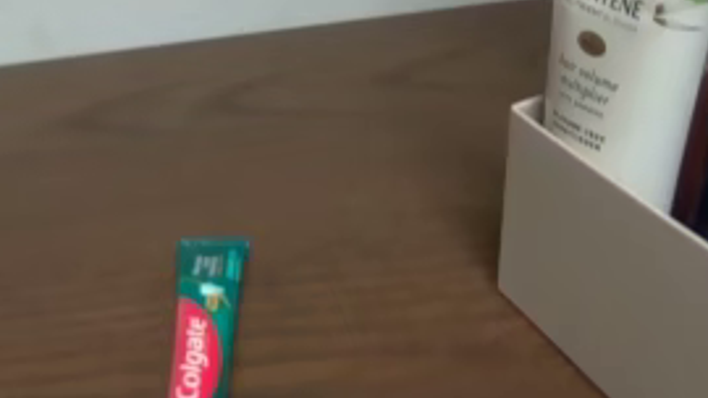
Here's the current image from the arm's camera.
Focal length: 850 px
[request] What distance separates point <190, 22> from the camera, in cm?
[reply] Approx. 60.2 centimetres.
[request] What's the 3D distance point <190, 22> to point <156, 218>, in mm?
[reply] Approx. 220 millimetres.
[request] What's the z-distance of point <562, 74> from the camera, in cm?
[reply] Approx. 30.6 centimetres.
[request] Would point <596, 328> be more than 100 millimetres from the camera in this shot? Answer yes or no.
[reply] Yes.
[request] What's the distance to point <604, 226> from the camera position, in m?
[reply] Approx. 0.288 metres.
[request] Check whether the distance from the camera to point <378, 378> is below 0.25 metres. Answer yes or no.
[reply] No.
